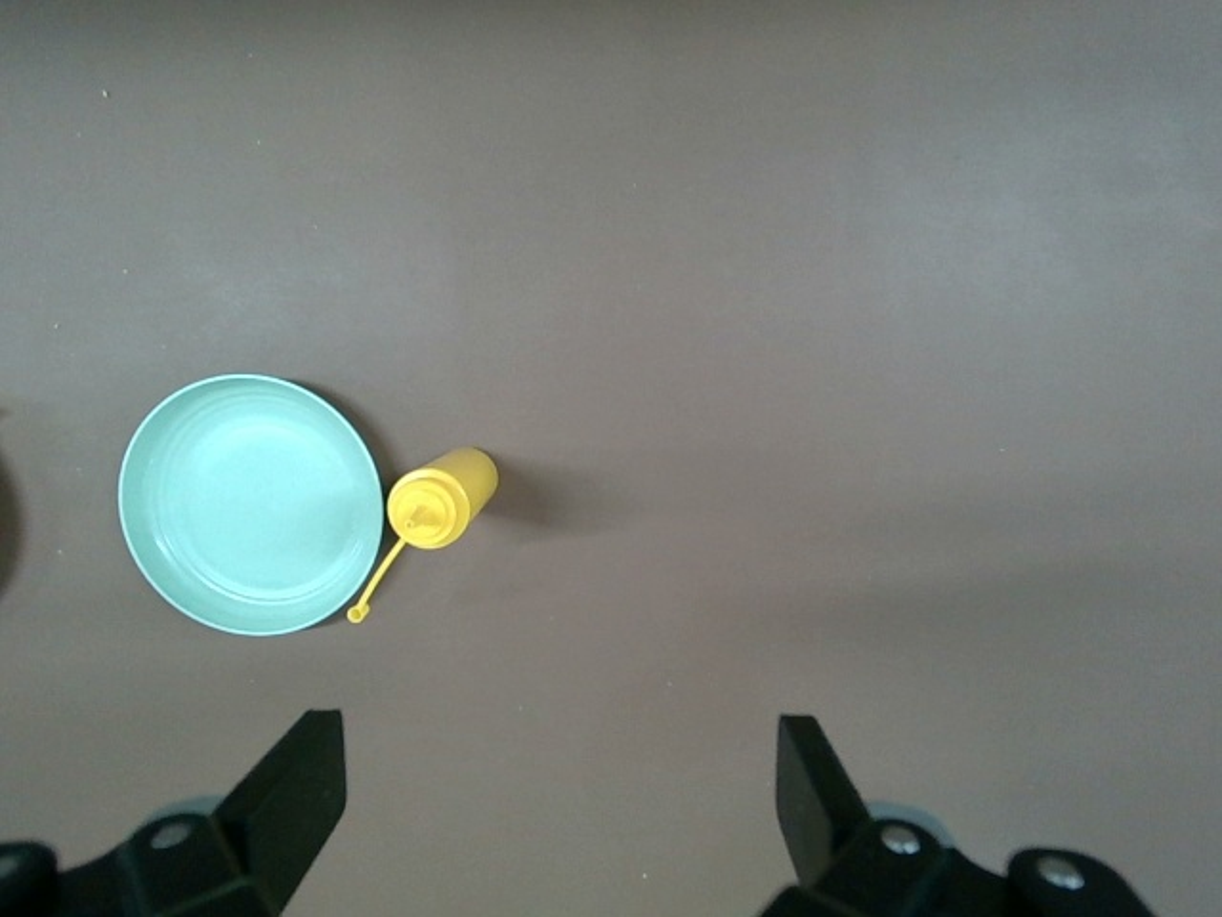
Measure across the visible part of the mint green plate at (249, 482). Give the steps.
Real size ≈ 19.6 cm
Edges: (250, 375), (250, 633)
Size in the image = 633 - 375 = 258 px
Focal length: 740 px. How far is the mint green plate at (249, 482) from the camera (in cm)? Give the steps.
Distance = focal length * real size / size in the image = 740 * 19.6 / 258 = 56.2 cm
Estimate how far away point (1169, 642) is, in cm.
58.1
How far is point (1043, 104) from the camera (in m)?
0.527
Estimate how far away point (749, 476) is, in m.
0.565
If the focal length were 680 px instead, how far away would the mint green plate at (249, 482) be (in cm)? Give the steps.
Distance = focal length * real size / size in the image = 680 * 19.6 / 258 = 51.7 cm
